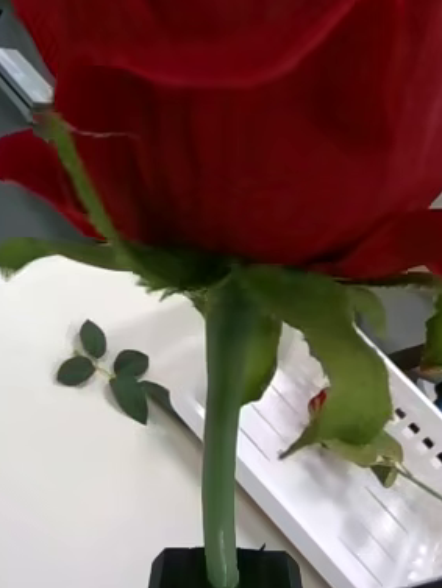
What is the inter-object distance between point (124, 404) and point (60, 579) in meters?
0.19

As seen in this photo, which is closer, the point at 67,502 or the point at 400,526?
the point at 67,502

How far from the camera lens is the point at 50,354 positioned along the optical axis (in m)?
0.62

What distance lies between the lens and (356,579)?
593 mm

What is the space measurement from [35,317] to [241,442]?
0.26 meters

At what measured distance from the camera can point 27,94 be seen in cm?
242.3

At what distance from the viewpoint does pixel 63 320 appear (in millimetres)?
661

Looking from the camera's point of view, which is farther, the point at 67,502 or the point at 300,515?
the point at 300,515

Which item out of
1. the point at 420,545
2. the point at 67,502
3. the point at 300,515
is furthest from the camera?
the point at 420,545

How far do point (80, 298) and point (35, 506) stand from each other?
0.26 meters

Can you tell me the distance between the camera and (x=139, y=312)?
0.75 metres

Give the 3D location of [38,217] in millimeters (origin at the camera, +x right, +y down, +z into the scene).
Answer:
(-619, -261, 2076)

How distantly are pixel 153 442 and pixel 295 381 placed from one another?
26.4cm

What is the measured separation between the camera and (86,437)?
0.57 metres

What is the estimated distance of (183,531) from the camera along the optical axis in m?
0.56

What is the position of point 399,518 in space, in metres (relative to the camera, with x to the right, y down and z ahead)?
(0.216, 0.272, 0.751)

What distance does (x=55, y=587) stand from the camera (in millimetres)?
461

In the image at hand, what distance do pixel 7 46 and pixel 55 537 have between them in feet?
9.13

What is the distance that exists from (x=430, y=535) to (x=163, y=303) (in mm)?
436

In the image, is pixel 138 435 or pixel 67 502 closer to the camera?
pixel 67 502

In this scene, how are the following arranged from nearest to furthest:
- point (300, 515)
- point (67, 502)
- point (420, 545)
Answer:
point (67, 502)
point (300, 515)
point (420, 545)

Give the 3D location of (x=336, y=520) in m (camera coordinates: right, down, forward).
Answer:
(0.127, 0.248, 0.680)

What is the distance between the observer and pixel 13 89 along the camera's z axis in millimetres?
2461
